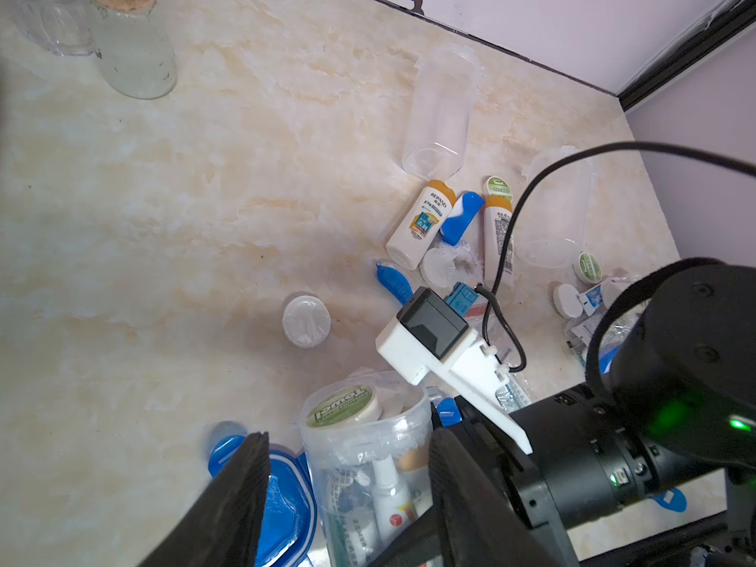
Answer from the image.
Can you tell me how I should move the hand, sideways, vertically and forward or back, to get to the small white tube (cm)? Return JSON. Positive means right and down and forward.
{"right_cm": 2.2, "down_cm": 7.7, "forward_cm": 3.1}

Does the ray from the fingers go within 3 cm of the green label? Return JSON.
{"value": false}

